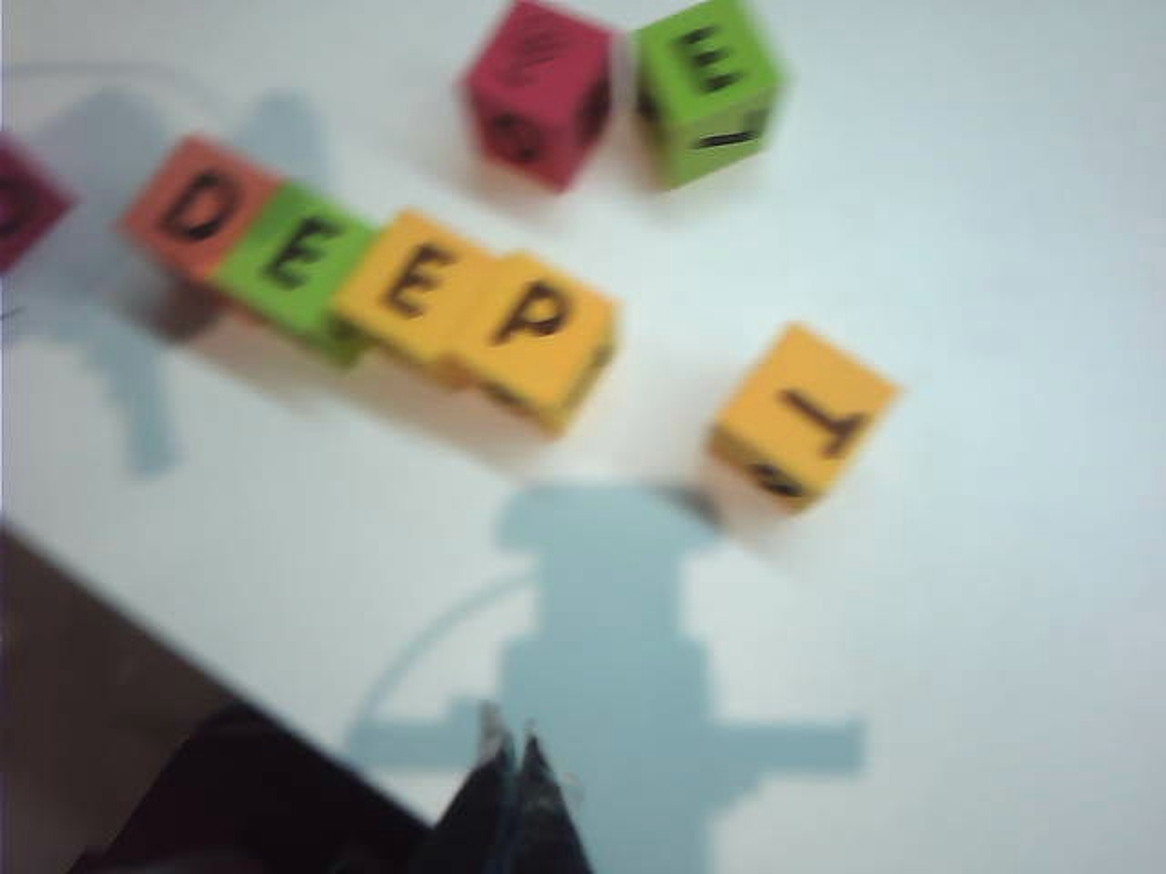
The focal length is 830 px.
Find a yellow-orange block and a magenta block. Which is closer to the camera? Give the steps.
Yellow-orange block: pixel (808, 408), depth ≈ 30.9 cm
Magenta block: pixel (536, 86), depth ≈ 34.9 cm
Comparison: 30.9 < 34.9
Closer: yellow-orange block
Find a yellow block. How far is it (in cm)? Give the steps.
Location: (414, 290)
Edges: (393, 351), (462, 237)
Apparent span = √((462 − 393)² + (351 − 237)²) = 133 px
Real span ≈ 5.4 cm
Distance = focal length × real span ÷ apparent span = 830 × 5.4 ÷ 133 = 33.7 cm
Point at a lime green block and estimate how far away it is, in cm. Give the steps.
Location: (294, 259)
Edges: (281, 325), (350, 213)
Apparent span = √((350 − 281)² + (325 − 213)²) = 132 px
Real span ≈ 5.4 cm
Distance = focal length × real span ÷ apparent span = 830 × 5.4 ÷ 132 = 34.0 cm
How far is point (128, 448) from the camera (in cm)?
37.1
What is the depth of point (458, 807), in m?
0.084
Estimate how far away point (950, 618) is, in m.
0.337
